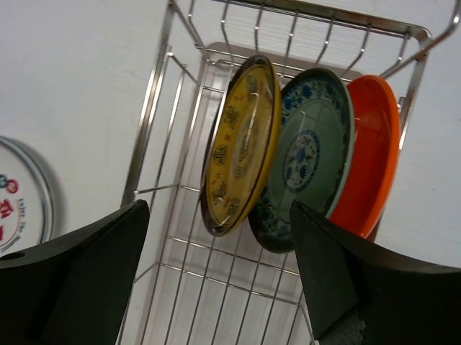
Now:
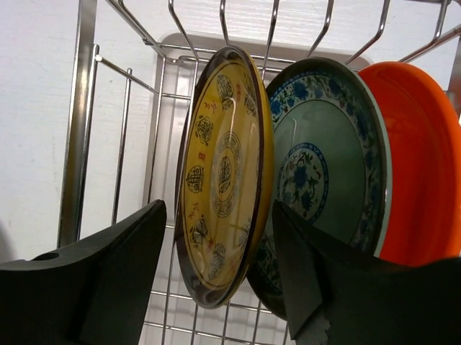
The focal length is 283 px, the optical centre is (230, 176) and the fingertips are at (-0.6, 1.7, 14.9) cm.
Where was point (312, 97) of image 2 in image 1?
[315, 96]
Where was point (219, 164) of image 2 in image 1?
[241, 141]
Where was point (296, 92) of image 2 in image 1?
[304, 92]
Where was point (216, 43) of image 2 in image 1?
[247, 52]
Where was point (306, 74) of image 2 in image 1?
[311, 79]
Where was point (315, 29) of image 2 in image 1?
[319, 47]
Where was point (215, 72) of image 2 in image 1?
[245, 72]
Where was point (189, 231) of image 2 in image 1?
[211, 194]
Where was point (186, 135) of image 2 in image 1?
[217, 120]
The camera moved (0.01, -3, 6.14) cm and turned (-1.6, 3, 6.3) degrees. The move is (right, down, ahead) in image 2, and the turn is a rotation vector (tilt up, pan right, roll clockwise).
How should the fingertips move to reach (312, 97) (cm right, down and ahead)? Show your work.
Same point in image 1: (315, 96)
Lens distortion: small
Without the rotation = (315, 96) rotated by (1.6, -3, -6.3) degrees = (290, 81)
Disparity in x = 290 - 312 = -22 px
Pixels from centre = 290 - 230 = 60 px
Depth = (focal length * move right - pixels from centre * move ahead) / disparity = (283 * 0.01 - 60 * 6.14) / (-22) = (2.83 - 368.4) / (-22) = -365.57 / (-22) = 16.6 cm
Right of the camera = (x - centre x) * depth / focal length = (312 - 230) * 16.6 / 283 = 4.8 cm
Down from the camera = (y - centre y) * depth / focal length = (97 - 176) * 16.6 / 283 = -4.6 cm
Offset = (right, down, depth) - fingertips = (4.8, -4.6, 16.6) - (-0.6, 1.7, 14.9) = (5.4, -6.3, 1.7) cm
Between the fingers? no
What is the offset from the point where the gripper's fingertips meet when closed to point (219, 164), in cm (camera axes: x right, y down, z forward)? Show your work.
Same point in image 1: (241, 141)
Lens distortion: small
Without the rotation = (241, 141) rotated by (1.6, -3, -6.3) degrees = (222, 133)
Disparity in y = 133 - 164 = -31 px
Pixels from centre = 133 - 176 = -43 px
Depth = (focal length * move down - pixels from centre * move ahead) / disparity = (283 * (-3) - (-43) * 6.14) / (-31) = (-849 - (-264.02)) / (-31) = -584.98 / (-31) = 18.9 cm
Right of the camera = (x - centre x) * depth / focal length = (219 - 230) * 18.9 / 283 = -0.7 cm
Down from the camera = (y - centre y) * depth / focal length = (164 - 176) * 18.9 / 283 = -0.8 cm
Offset = (right, down, depth) - fingertips = (-0.7, -0.8, 18.9) - (-0.6, 1.7, 14.9) = (-0.1, -2.5, 4.0) cm
Between the fingers? no
